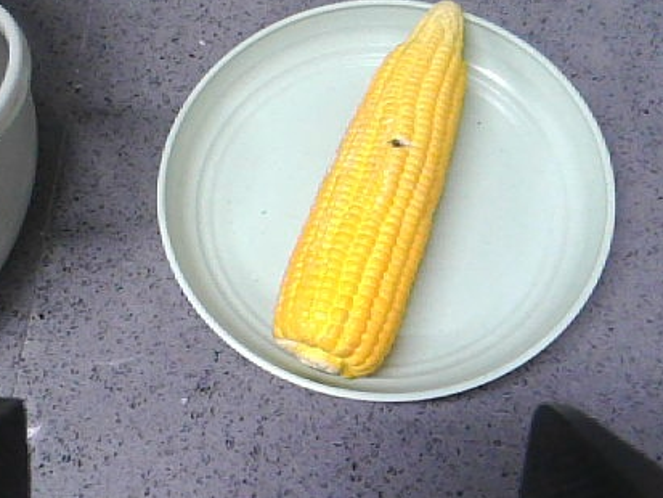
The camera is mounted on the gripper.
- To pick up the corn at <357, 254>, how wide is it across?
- Roughly 45 millimetres.
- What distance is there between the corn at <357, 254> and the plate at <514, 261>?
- Roughly 81 millimetres.
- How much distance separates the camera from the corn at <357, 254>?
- Roughly 312 millimetres.
